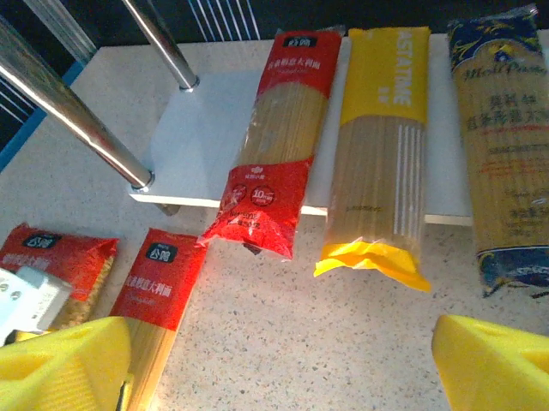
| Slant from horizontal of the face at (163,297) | 7 deg |
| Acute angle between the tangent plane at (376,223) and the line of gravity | 84 deg |
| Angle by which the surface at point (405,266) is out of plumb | 59 deg |
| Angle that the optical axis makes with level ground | 56 deg |
